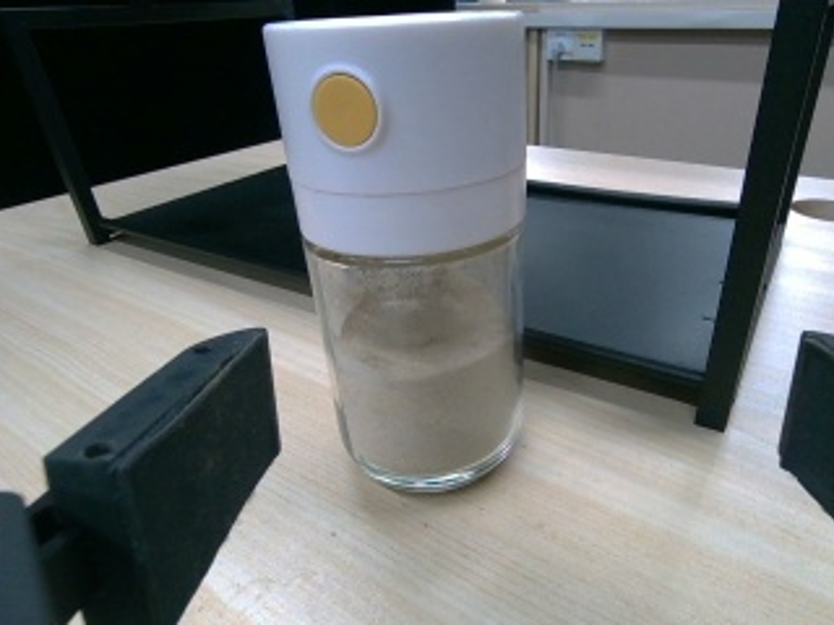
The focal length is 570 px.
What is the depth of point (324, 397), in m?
0.23
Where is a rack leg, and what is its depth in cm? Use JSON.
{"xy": [757, 207], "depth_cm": 16.1}
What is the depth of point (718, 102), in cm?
132.0
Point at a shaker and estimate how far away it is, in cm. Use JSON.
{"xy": [410, 261], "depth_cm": 13.4}
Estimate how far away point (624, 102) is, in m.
1.45
